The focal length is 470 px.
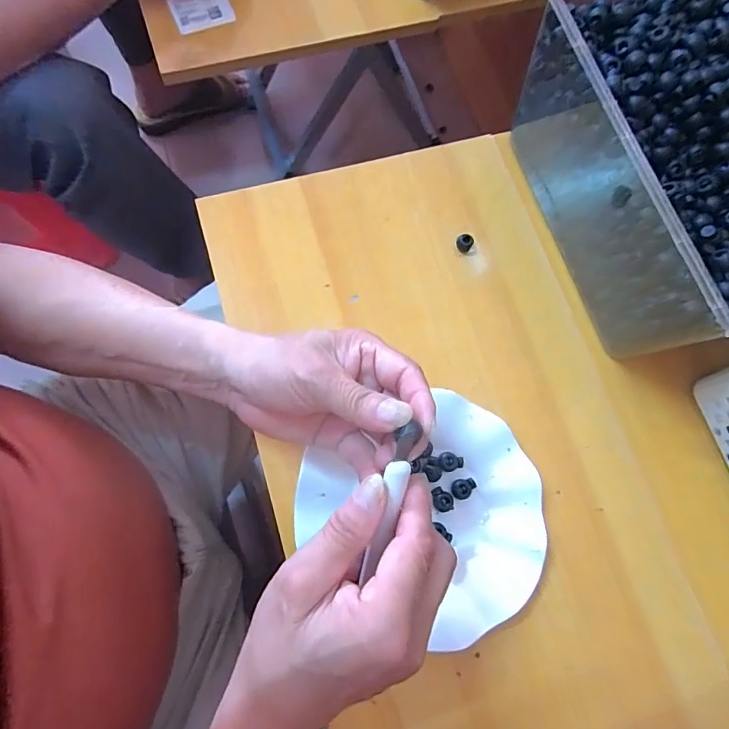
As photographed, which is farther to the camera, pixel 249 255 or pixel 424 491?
pixel 249 255

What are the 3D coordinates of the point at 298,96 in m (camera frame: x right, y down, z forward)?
(-0.149, -0.603, 1.049)

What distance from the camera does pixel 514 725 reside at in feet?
1.113

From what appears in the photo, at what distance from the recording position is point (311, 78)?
1.023 metres

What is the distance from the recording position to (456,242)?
43.3cm

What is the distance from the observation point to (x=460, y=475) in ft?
1.218

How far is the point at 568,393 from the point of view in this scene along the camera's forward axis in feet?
1.335

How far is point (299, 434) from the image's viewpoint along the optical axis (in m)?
0.311

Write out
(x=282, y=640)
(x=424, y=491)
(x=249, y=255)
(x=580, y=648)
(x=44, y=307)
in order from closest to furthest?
(x=282, y=640) → (x=424, y=491) → (x=44, y=307) → (x=580, y=648) → (x=249, y=255)

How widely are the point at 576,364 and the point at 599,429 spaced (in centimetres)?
5.8

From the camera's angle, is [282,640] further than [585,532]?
No

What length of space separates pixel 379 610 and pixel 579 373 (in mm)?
293

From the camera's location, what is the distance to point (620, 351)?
15.67 inches

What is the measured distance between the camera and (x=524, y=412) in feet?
1.316

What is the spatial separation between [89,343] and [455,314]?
0.962ft

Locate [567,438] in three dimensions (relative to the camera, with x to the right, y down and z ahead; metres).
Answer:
(0.173, 0.063, 0.398)

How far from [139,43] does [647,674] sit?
3.786 ft

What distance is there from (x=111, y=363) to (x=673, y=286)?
0.396m

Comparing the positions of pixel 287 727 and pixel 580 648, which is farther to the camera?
pixel 580 648

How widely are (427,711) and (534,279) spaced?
360 mm

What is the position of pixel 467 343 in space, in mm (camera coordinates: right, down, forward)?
(91, -18, 415)

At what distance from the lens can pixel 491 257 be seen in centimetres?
43.5

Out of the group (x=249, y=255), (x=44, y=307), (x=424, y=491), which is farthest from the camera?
(x=249, y=255)
